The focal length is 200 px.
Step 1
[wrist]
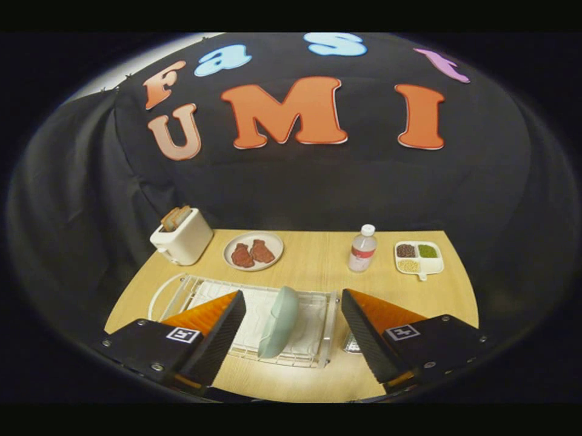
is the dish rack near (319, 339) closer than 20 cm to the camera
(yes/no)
No
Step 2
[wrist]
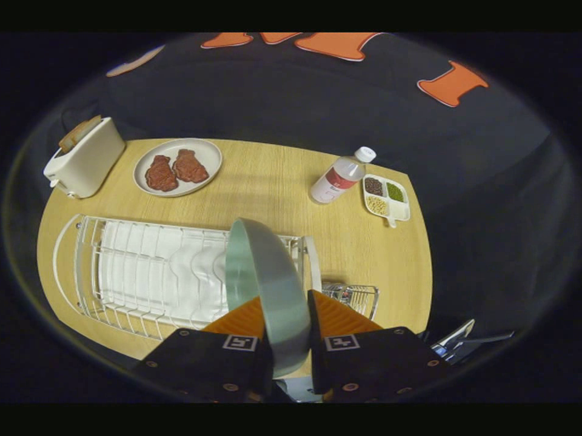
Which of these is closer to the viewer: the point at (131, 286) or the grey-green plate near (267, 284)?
The grey-green plate near (267, 284)
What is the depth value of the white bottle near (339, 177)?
About 33.2 cm
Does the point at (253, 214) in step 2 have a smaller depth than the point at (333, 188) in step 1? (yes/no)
Yes
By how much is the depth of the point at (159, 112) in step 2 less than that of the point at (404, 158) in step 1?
11.6 cm
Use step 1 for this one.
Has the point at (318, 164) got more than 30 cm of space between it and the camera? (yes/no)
Yes
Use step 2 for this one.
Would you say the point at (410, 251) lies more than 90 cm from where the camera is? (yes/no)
No
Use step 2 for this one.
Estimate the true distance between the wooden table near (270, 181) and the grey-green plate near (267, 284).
About 35.5 cm
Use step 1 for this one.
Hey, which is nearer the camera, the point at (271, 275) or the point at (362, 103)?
The point at (362, 103)
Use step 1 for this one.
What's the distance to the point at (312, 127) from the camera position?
About 50.0 cm
